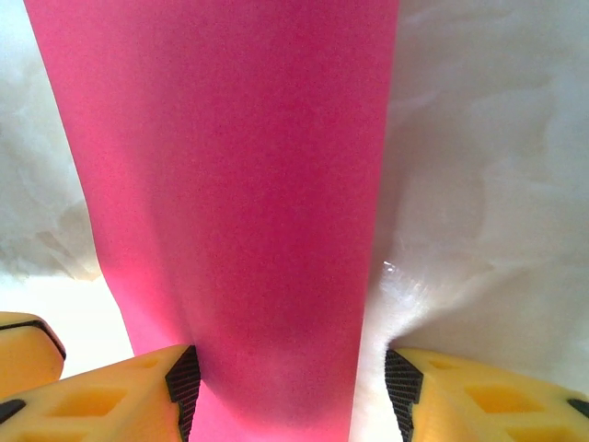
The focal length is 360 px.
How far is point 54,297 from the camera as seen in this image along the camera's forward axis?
0.458 feet

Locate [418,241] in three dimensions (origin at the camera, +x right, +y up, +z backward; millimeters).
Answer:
(25, -3, -74)

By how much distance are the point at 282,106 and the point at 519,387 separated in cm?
6.8

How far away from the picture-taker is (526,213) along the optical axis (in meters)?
0.064

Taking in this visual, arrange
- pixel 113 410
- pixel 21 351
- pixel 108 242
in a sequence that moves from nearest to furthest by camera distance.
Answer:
pixel 113 410 < pixel 21 351 < pixel 108 242

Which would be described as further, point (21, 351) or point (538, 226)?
point (21, 351)

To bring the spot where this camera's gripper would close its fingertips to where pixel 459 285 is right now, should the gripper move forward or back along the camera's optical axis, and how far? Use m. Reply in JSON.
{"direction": "back", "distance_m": 0.018}

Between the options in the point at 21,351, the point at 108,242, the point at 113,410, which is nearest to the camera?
the point at 113,410

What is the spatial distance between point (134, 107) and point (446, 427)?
0.088 meters

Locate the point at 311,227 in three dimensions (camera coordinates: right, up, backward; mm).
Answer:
(4, -1, -76)

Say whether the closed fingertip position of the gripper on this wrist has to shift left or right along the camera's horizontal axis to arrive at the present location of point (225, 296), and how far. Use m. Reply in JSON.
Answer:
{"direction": "left", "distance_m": 0.018}

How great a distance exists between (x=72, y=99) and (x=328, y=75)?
0.065 meters

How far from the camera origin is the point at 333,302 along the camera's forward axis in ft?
0.277

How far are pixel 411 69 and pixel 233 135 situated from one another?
3.5 centimetres

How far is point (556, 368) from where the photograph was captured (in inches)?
2.99

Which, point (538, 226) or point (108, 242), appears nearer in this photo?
point (538, 226)

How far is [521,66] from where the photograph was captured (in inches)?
2.15

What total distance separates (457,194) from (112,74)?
0.245 feet

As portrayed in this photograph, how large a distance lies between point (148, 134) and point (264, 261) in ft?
0.125

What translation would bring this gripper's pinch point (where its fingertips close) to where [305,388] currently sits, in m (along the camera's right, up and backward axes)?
(0.002, -0.009, -0.005)

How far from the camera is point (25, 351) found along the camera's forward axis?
85 mm

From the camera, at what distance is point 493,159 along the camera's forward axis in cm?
6.2

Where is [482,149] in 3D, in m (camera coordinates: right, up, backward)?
(0.032, 0.013, -0.062)

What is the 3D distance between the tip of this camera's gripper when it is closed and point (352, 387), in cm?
1.9

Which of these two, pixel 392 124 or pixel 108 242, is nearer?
pixel 392 124

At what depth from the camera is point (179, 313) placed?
10.2 centimetres

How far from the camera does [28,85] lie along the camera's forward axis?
93 millimetres
